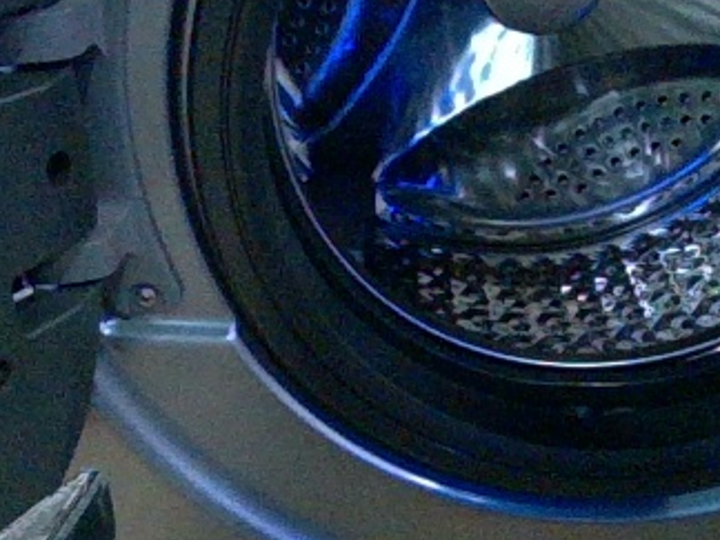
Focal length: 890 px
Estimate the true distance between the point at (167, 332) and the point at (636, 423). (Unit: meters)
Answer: 0.246 meters
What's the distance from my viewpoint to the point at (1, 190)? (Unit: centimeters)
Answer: 29.8 centimeters
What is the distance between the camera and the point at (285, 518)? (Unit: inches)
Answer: 17.9 inches
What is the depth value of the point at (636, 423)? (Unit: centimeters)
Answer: 46.1 centimeters
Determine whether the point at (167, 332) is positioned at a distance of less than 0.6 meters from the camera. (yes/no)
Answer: Yes
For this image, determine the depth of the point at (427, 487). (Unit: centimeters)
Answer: 44.4 centimeters
